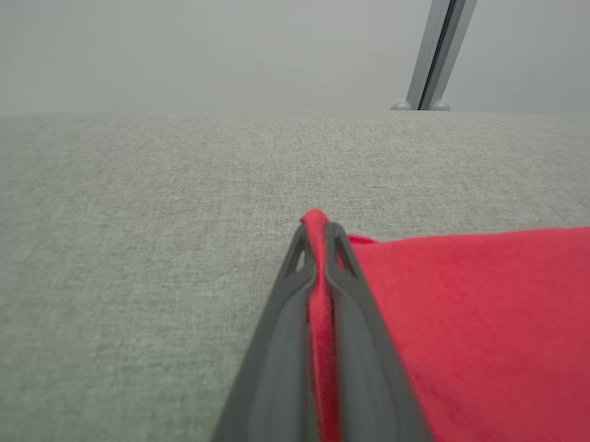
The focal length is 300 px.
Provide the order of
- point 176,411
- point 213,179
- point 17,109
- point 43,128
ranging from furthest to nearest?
1. point 17,109
2. point 43,128
3. point 213,179
4. point 176,411

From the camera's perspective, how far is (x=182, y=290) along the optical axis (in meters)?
0.118

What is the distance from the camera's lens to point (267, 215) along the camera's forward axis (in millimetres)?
145

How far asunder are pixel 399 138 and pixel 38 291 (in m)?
0.199

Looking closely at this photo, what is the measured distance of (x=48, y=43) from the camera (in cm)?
43.8

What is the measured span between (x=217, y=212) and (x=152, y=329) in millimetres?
58

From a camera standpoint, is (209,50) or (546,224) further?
(209,50)

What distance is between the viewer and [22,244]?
0.449 ft

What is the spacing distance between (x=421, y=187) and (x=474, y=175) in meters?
0.037

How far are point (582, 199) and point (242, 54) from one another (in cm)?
45.5

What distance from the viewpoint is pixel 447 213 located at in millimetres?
142

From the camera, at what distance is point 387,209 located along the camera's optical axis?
146 mm

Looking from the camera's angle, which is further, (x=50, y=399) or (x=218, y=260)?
(x=218, y=260)

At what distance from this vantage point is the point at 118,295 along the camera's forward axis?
117 mm

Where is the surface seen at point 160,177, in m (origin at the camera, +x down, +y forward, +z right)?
(-0.024, 0.169, -0.071)

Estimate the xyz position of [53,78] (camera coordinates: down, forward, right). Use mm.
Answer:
(-218, 476, -366)

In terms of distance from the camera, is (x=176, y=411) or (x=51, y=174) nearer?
(x=176, y=411)

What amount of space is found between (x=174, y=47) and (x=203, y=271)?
44.5cm

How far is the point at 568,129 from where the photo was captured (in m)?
0.202

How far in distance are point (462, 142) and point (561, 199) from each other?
6.9 cm

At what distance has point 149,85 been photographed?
0.487 meters

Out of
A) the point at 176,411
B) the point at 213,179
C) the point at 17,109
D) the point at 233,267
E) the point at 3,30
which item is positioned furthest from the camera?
the point at 17,109

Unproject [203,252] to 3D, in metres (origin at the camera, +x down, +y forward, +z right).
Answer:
(0.013, 0.130, -0.037)
